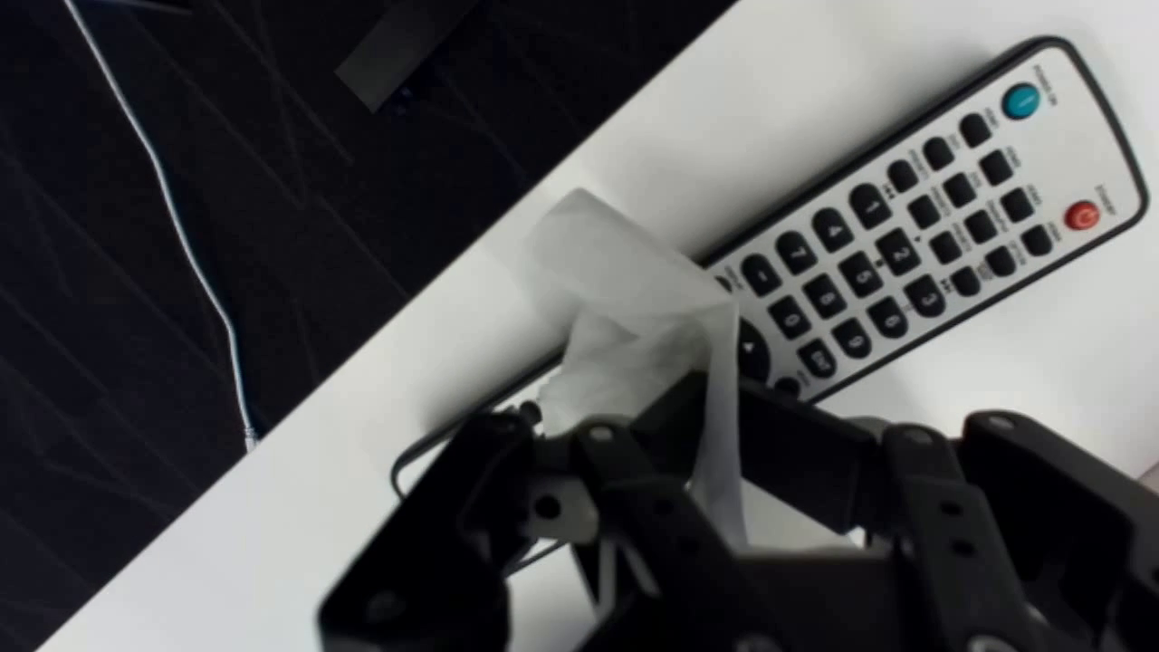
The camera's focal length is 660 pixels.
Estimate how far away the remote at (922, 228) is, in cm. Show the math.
True size ≈ 4.8 cm
Opposite edges: (879, 152), (971, 315)
Size in pixels = sqrt((971 - 879)^2 + (315 - 152)^2) = 187 px
Depth = focal length * true size / size in pixels = 660 * 4.8 / 187 = 16.9 cm
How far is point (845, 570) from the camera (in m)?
0.090
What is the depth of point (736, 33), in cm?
16.3
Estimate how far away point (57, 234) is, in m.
1.059
